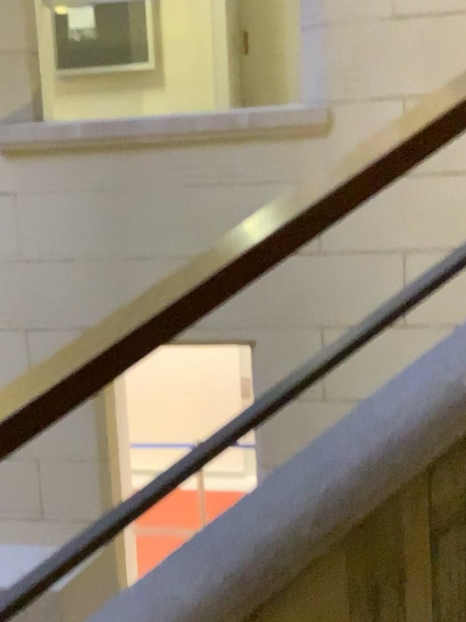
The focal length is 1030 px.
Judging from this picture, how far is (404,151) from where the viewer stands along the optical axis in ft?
5.20

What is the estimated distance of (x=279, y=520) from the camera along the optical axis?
1555 millimetres

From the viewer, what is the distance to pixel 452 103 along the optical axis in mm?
1622

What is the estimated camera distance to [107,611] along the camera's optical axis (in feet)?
5.09

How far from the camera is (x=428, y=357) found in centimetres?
180

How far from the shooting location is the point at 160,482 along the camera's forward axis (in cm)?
144

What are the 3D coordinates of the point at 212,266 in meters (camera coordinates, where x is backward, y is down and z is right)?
(-1.46, -0.06, -0.03)

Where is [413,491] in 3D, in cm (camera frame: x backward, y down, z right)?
(-158, 28, 28)

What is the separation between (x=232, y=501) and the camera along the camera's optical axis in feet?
5.64

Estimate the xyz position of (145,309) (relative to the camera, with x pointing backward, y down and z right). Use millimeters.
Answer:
(-1419, -2, -121)

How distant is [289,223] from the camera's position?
1485mm

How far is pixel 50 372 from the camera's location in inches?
53.9
